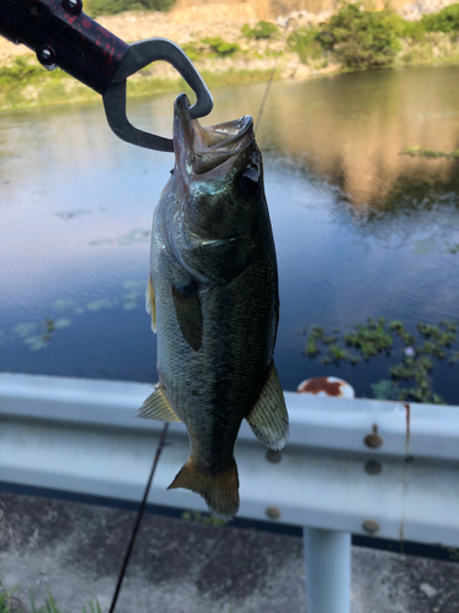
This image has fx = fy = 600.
depth at the largemouth bass at (216, 305): 38.2 cm
the metal clip at (138, 63) depth from viewpoint: 32.1 cm
the surface at (176, 215) observed depth: 39.0 cm
the surface at (241, 147) distance to camera: 36.4 cm
depth of the surface at (313, 428): 57.0 cm
